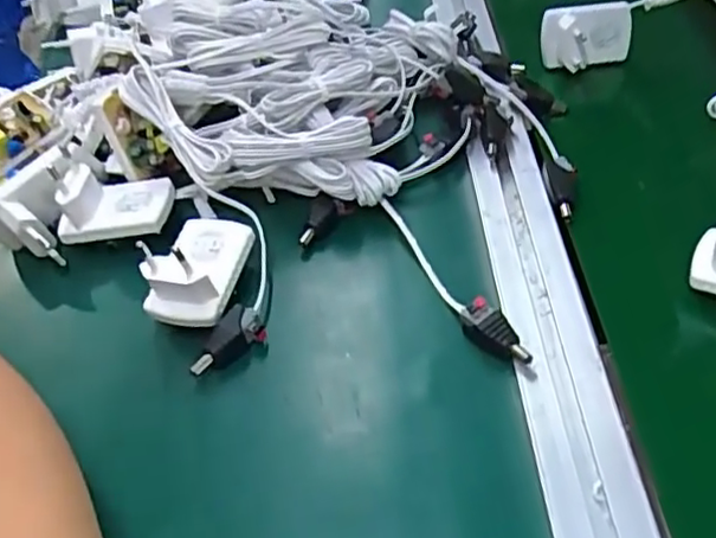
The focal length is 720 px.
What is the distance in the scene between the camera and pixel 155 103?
0.403 meters

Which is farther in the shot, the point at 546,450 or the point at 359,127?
the point at 359,127

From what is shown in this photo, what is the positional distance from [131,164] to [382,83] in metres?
0.154

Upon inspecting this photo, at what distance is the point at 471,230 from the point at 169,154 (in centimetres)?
18.2

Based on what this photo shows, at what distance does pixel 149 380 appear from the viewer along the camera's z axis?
349 mm

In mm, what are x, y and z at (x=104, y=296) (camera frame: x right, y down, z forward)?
(-132, 14, 389)

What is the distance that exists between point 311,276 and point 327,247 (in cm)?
2.1

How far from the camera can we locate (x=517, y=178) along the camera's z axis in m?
0.422

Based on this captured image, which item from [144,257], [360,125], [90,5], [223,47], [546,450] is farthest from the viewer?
[90,5]

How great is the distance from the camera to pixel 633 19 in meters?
0.479

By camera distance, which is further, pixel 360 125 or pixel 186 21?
pixel 186 21

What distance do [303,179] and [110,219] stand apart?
4.18 inches

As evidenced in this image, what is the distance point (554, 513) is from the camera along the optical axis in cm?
28.1

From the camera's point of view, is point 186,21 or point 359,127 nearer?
point 359,127

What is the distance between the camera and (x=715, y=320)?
0.348m

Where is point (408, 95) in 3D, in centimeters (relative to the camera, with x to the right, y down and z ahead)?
(3.1, -10.5, 43.5)

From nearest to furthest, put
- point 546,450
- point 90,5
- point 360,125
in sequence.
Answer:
point 546,450, point 360,125, point 90,5

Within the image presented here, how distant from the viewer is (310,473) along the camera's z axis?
305 mm

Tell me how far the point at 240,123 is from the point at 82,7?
8.59 inches

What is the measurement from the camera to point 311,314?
1.199 feet

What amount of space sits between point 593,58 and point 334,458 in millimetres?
328

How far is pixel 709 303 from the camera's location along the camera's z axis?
0.345 metres

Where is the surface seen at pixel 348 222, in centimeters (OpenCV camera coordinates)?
(-0.5, -2.6, 40.7)
